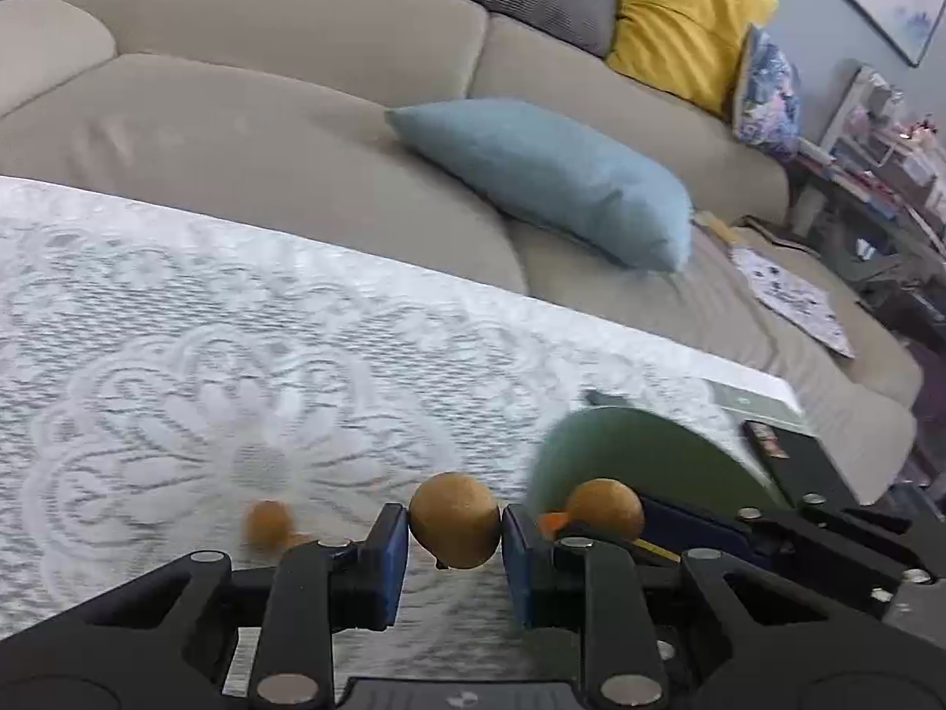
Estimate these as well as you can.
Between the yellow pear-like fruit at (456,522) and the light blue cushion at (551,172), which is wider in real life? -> the light blue cushion
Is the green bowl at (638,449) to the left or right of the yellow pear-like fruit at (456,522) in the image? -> right
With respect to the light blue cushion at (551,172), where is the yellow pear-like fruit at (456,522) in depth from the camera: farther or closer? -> closer
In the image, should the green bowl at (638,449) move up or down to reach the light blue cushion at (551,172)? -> up
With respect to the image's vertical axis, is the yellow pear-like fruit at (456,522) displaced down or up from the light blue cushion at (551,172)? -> down
